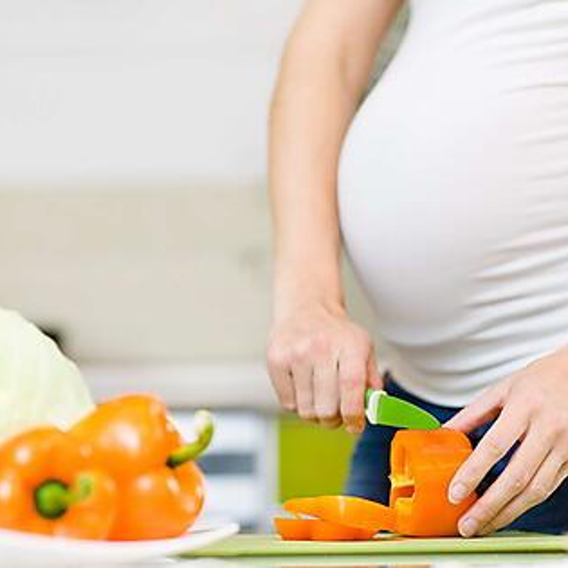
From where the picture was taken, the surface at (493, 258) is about 2.2 metres away.
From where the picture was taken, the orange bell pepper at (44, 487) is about 1.6 metres away.
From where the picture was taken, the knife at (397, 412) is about 1.9 metres away.
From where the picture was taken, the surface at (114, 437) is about 1.6 metres away.
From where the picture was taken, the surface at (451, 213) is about 2.2 metres away.
